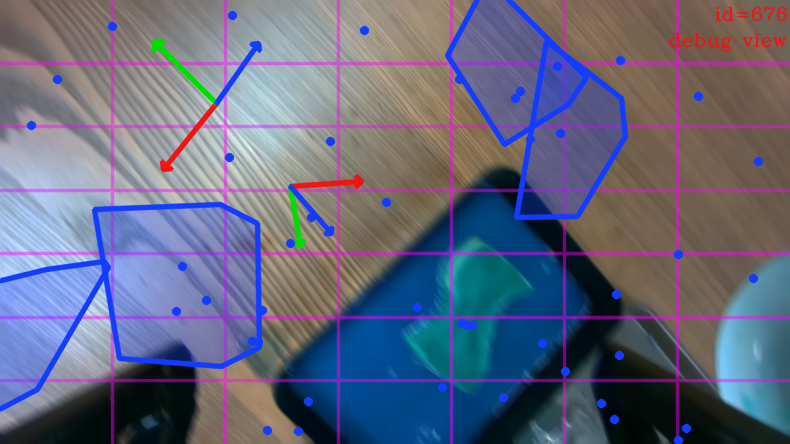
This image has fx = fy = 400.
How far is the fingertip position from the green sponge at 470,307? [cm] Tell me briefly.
Close to 26.2 cm.
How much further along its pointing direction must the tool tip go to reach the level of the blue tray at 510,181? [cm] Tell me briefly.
26.5 cm.
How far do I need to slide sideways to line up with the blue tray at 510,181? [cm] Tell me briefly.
Probably 10.2 cm right.
